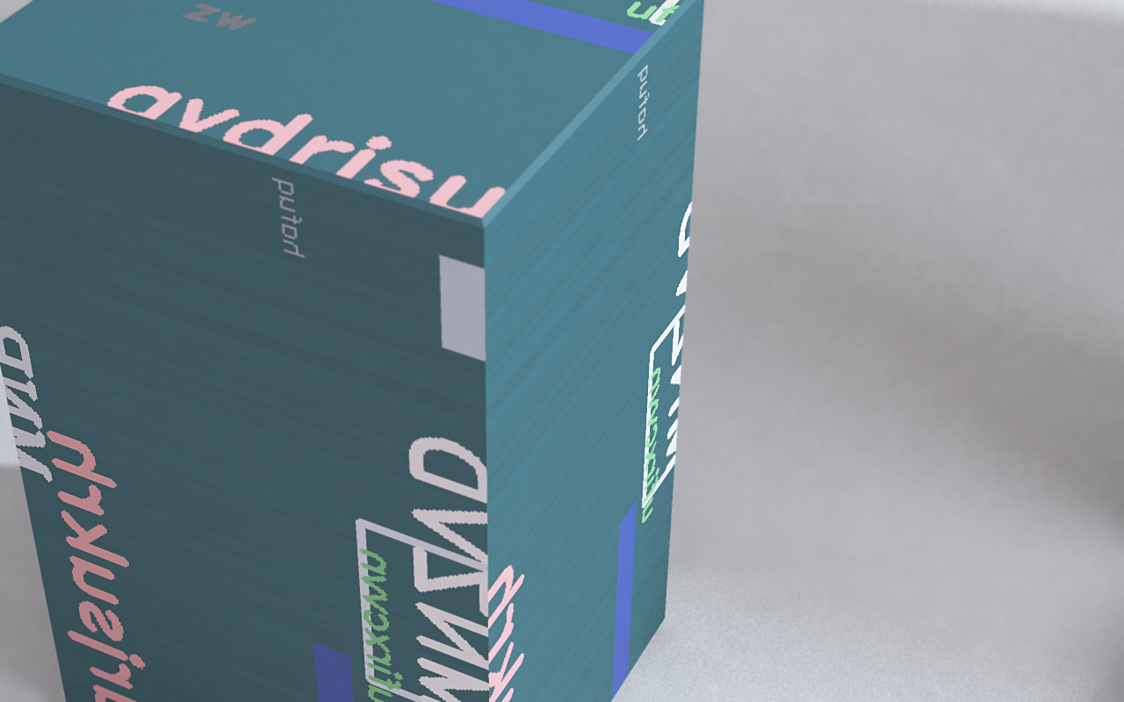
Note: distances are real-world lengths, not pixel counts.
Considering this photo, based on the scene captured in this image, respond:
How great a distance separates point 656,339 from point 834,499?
0.295 feet

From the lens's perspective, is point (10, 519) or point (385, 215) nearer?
point (385, 215)

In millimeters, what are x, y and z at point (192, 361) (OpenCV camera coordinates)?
(-50, 1, 281)

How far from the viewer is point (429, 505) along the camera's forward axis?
27.6 cm

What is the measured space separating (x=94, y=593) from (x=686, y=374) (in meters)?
0.14

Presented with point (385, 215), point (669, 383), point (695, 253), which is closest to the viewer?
point (385, 215)

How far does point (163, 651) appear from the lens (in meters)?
0.32

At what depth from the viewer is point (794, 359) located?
424 mm

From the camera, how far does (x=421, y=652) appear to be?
0.965ft

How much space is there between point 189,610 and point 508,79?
0.329ft

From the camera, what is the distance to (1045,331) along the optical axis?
43.3 centimetres

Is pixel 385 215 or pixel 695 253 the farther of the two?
pixel 695 253

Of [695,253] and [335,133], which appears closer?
[335,133]

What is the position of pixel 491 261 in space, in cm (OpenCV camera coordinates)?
(-0.8, -1.1, 24.8)

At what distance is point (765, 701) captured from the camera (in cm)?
35.2

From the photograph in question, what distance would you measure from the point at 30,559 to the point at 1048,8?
0.30 metres

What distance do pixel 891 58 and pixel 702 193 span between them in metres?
0.08

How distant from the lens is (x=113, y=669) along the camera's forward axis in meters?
0.33

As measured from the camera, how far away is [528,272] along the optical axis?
26.0 cm

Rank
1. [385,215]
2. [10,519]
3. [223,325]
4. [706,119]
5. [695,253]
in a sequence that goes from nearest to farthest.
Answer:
[385,215], [223,325], [10,519], [695,253], [706,119]

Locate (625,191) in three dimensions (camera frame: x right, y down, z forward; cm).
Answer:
(0.9, -2.2, 28.3)

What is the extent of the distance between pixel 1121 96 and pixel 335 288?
301mm

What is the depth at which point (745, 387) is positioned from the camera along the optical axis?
41.7 cm
